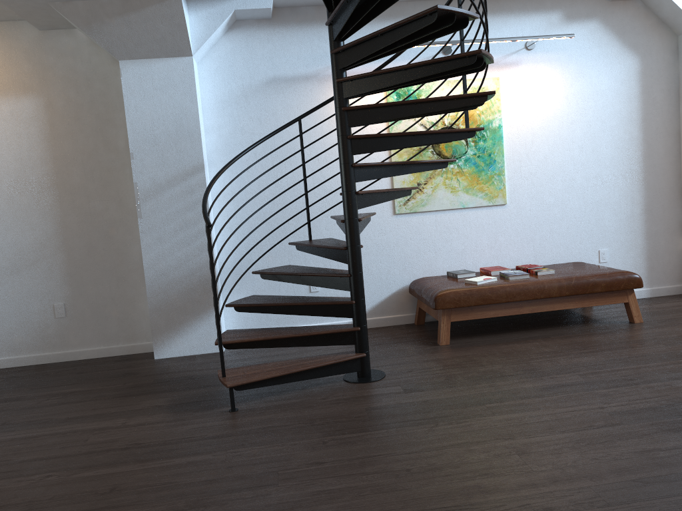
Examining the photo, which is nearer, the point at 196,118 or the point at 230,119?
the point at 196,118

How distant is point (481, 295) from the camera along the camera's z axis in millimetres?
4790

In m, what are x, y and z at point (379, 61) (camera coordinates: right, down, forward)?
(0.35, -1.78, 5.43)

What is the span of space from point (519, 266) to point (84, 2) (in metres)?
4.26

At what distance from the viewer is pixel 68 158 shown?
5.19 m

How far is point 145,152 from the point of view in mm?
4975

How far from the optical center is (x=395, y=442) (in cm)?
303

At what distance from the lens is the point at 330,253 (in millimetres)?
4327

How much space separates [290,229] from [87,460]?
9.31 feet

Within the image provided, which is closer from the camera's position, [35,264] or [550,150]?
[35,264]

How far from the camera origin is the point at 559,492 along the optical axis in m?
2.42

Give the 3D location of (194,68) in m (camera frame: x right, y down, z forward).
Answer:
(-1.23, -1.57, 4.96)

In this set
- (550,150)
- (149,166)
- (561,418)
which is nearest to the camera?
(561,418)

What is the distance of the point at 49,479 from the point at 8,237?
9.76 feet

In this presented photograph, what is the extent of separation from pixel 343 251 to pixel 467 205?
196 centimetres

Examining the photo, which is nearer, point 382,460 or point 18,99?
point 382,460

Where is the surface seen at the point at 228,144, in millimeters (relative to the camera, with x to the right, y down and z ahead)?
(-1014, -1008, 5339)

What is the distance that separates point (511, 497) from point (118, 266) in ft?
13.4

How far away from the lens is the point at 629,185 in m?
5.82

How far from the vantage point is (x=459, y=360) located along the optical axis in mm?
4358

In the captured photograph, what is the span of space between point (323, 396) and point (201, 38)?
3134mm

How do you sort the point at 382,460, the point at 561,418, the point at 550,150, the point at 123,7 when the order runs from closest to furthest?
the point at 382,460 → the point at 561,418 → the point at 123,7 → the point at 550,150

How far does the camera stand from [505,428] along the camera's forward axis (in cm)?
309
